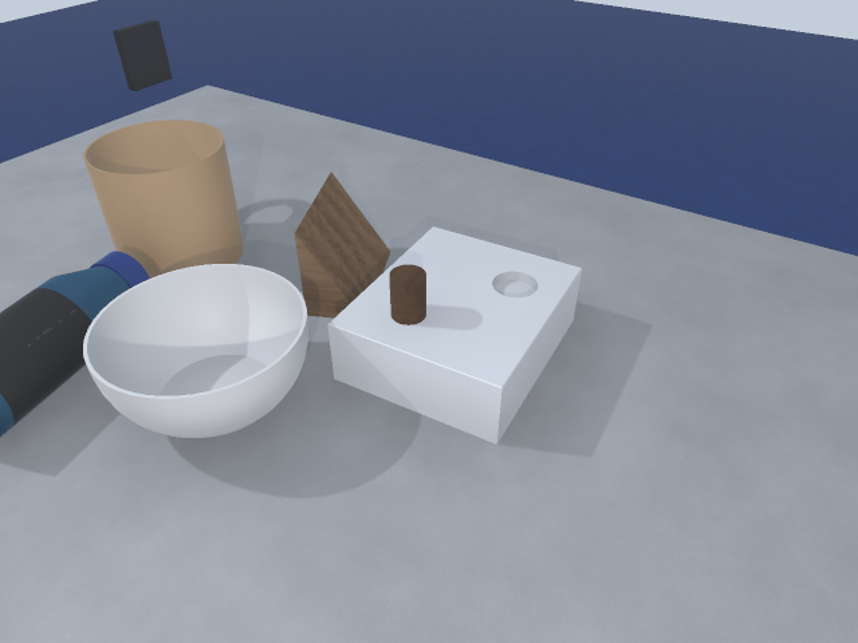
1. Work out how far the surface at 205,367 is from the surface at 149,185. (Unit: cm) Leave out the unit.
10
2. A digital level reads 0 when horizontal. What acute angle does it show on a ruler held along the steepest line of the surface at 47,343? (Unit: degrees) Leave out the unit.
58
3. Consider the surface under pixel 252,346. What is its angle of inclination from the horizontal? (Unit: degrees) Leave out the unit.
45
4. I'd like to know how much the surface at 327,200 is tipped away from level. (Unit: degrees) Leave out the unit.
57
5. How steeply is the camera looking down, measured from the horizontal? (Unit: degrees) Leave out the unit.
38
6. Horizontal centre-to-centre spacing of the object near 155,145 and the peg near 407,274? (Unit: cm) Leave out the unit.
18
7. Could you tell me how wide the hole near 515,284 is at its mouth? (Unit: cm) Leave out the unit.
2
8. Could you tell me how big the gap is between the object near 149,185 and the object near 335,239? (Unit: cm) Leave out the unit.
6
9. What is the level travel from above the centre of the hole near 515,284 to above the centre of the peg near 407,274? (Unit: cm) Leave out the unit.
6
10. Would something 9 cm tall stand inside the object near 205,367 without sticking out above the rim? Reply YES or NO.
NO
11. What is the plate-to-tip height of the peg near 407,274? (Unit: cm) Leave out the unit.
2
